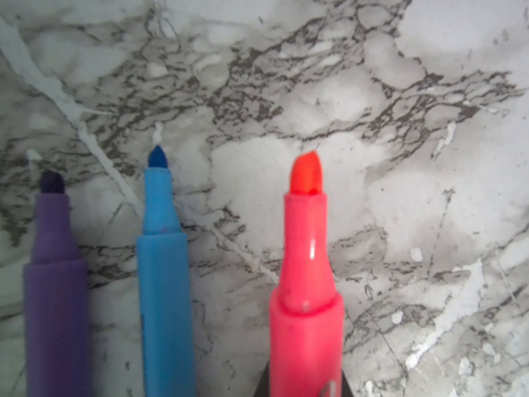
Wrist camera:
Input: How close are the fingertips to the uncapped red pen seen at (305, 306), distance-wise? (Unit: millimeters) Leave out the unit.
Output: 57
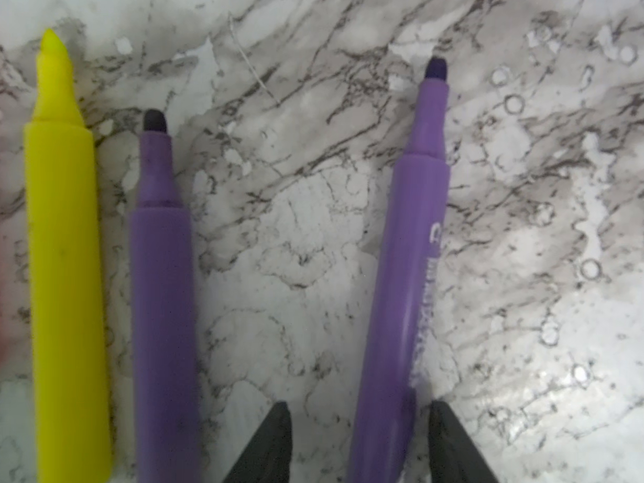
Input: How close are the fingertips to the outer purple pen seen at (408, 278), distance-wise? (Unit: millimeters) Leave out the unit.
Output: 40
